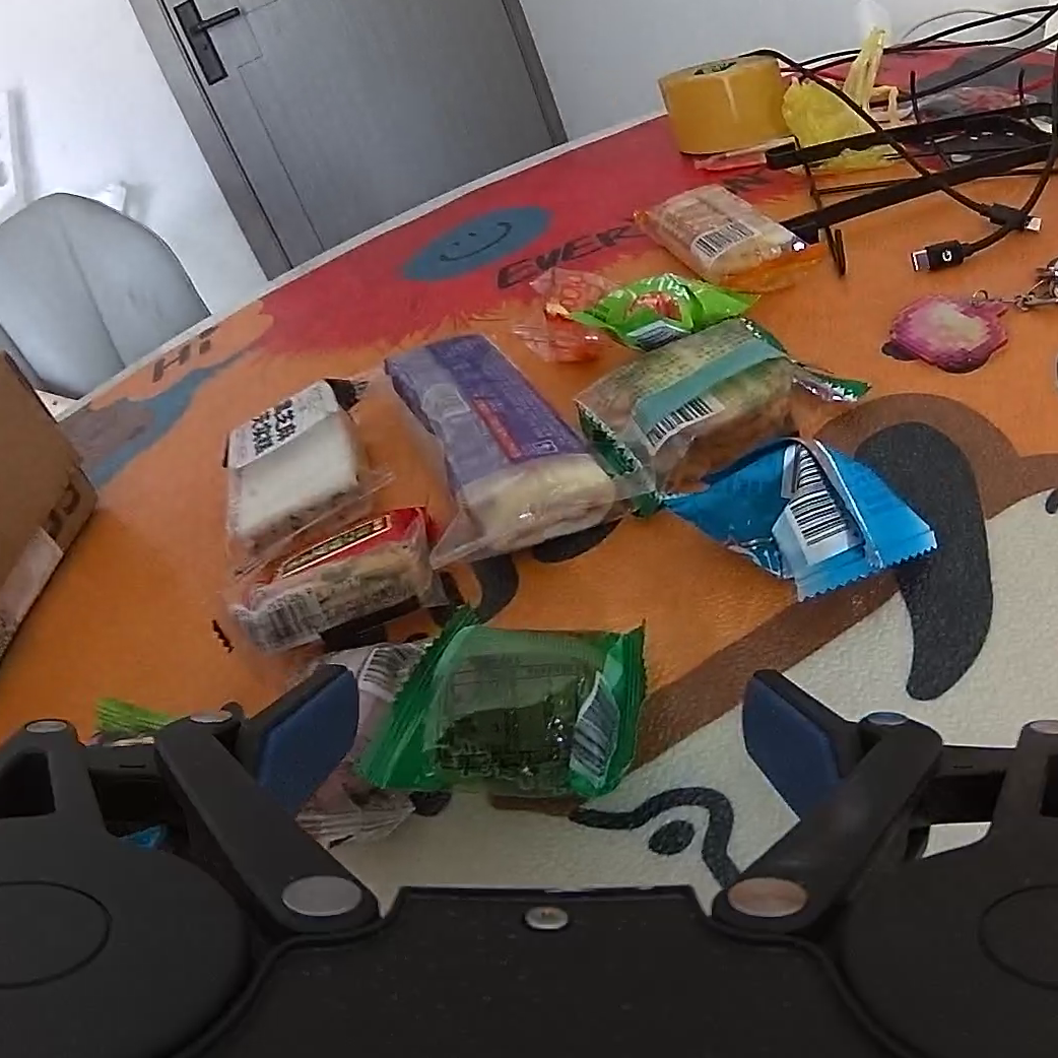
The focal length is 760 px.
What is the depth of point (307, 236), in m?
1.83
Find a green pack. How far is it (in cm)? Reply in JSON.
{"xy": [500, 708], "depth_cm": 15.1}
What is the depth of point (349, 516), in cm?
25.4
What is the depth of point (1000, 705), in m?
0.14
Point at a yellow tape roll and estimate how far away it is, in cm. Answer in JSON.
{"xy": [719, 104], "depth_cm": 41.6}
